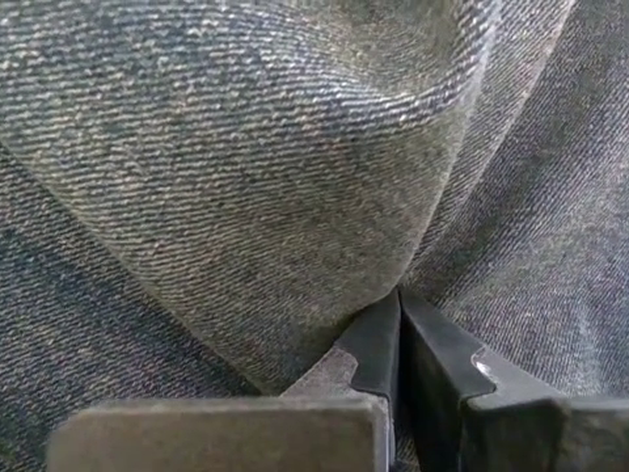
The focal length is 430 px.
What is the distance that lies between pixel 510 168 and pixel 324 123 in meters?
0.059

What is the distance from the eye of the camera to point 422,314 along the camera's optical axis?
0.088 meters

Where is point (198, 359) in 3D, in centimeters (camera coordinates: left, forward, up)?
(2.6, 9.7, -2.8)

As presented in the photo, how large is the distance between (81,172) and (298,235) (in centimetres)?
3.7

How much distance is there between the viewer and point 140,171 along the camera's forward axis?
0.073 metres

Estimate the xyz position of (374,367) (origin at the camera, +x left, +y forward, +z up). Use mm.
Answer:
(-9, 66, -21)

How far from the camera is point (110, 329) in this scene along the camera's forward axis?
9.3cm

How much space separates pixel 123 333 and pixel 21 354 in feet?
0.062

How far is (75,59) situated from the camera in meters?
0.066

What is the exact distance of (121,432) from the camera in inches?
1.46

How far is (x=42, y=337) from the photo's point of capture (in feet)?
0.298

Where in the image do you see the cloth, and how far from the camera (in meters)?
(324, 156), 0.073 meters

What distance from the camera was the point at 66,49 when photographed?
6.6 centimetres

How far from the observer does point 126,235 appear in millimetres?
79

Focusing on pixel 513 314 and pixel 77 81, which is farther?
pixel 513 314

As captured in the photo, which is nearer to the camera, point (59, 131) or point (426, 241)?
point (59, 131)

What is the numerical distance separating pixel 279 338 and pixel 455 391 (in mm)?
46

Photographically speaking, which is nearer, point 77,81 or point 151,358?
point 77,81
